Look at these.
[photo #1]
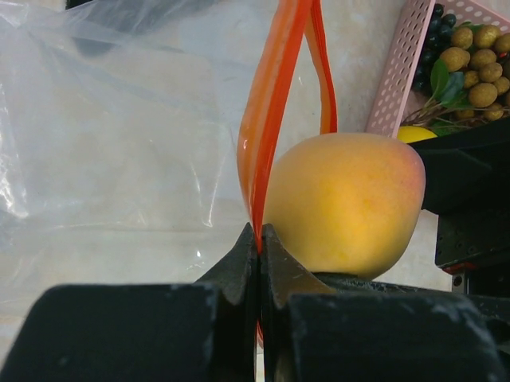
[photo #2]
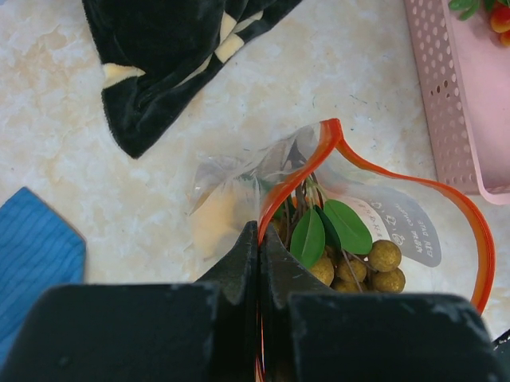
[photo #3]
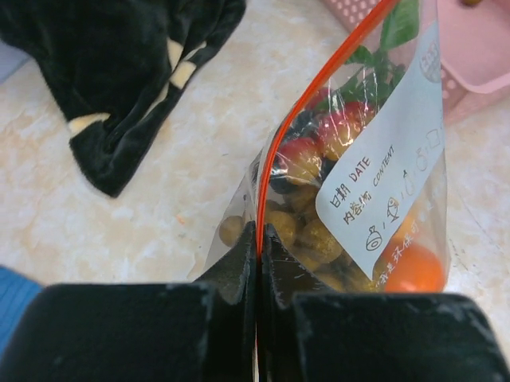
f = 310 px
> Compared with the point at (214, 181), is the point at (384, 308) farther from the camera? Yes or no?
no
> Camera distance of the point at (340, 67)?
approximately 156 mm
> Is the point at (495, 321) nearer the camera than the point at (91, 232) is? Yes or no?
yes
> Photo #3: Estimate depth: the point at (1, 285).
approximately 326 mm
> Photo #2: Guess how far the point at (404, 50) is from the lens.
approximately 390 mm
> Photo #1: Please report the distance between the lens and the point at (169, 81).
approximately 355 mm
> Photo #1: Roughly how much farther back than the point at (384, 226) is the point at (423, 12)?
approximately 222 mm
